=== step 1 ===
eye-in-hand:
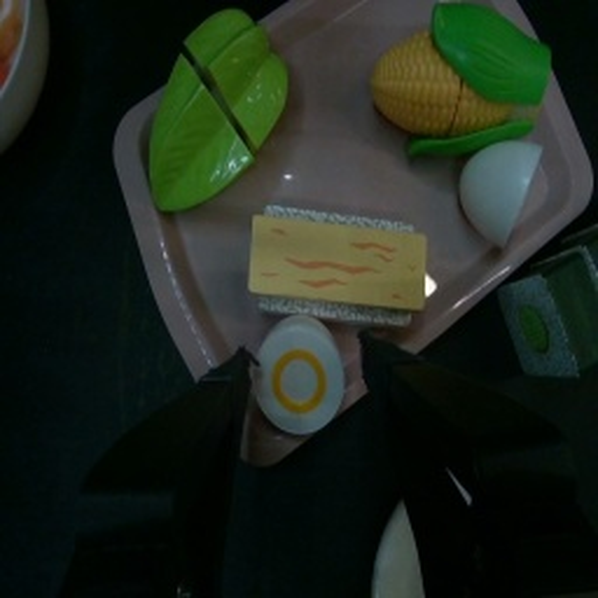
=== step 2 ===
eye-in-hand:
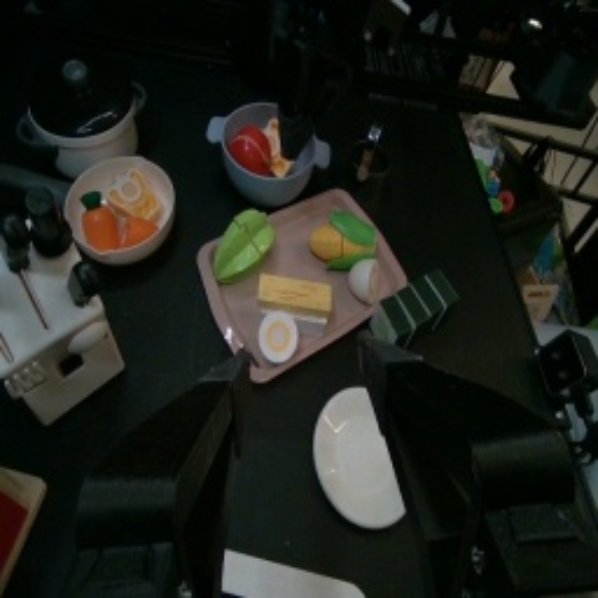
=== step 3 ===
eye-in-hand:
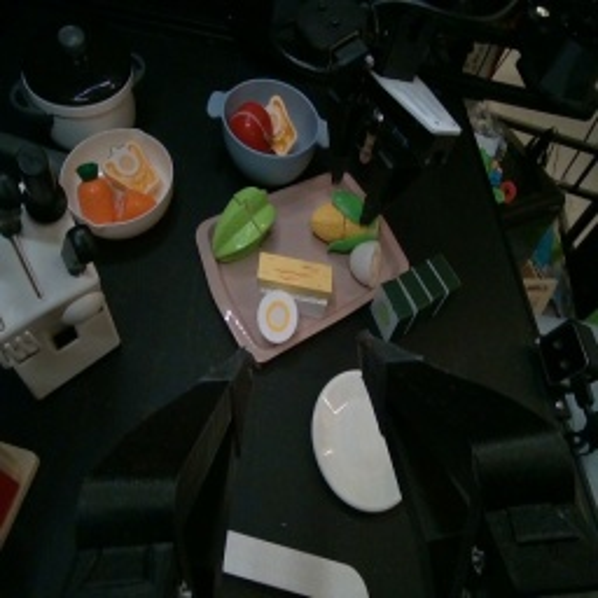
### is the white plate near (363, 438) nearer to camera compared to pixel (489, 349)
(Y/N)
Y

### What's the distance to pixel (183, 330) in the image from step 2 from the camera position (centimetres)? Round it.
38 centimeters

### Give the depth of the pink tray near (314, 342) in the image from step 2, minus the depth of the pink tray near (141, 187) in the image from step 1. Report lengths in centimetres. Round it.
20 centimeters

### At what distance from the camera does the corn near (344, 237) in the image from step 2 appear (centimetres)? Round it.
43 centimeters

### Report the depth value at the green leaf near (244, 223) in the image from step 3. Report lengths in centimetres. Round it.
40 centimeters

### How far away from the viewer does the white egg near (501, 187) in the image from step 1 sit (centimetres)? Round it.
18 centimeters

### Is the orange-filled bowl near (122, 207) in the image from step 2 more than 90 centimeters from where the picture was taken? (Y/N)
N

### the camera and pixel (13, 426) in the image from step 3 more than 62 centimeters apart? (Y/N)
N

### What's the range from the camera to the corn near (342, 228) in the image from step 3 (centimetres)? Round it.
42 centimeters

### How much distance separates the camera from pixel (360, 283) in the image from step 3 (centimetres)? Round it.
42 centimeters

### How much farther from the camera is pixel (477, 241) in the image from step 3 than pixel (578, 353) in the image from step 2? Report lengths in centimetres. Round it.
11 centimeters

